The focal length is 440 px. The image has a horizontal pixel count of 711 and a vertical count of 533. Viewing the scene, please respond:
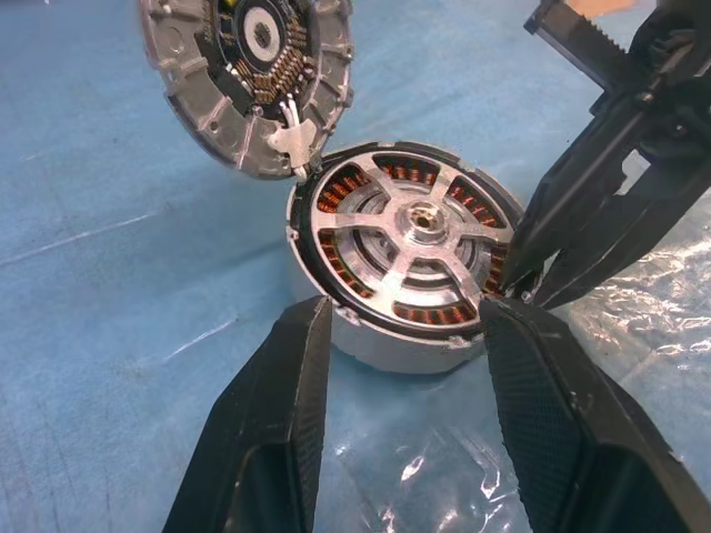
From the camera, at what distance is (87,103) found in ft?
0.791

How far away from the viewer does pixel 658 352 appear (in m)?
0.172

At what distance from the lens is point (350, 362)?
0.159 meters

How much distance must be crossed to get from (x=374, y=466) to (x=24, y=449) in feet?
0.354

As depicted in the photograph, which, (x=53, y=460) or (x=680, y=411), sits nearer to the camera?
(x=53, y=460)

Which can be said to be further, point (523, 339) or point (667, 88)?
point (667, 88)

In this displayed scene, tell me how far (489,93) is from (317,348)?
253 millimetres

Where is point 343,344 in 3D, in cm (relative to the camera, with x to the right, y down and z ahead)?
(-0.5, 2.5, 14.3)

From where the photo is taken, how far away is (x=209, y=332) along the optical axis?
0.161 meters

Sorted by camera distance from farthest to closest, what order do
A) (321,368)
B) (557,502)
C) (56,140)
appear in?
(56,140) → (321,368) → (557,502)

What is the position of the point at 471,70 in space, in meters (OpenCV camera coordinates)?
(0.079, -0.138, 0.302)

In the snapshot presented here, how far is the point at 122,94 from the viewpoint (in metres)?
0.249

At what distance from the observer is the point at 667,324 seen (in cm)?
18.0

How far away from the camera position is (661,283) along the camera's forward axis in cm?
19.4

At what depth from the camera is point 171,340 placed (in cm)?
15.8

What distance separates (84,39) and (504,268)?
12.02 inches

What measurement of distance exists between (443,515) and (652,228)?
4.32 inches

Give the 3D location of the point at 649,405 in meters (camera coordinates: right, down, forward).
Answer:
(0.106, 0.050, 0.158)

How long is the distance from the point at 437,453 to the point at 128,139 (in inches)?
8.28

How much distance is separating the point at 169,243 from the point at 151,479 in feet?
0.309

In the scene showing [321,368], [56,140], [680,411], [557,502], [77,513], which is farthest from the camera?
[56,140]

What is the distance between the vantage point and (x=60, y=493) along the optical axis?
0.126m

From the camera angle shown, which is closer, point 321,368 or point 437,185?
point 321,368
